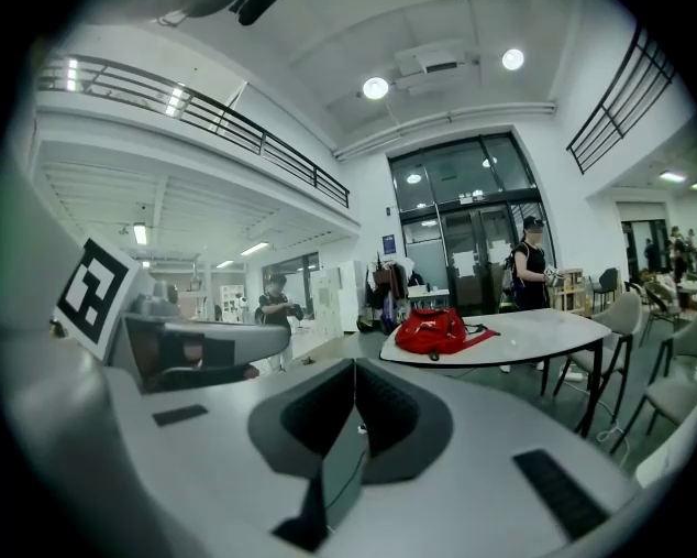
[request] depth of the red backpack
A rough figure will do.
[reply] 0.8 m
[request] What's the z-distance of the spot at pixel [254, 146] from the camera? A rough figure will do.
[reply] 2.0 m
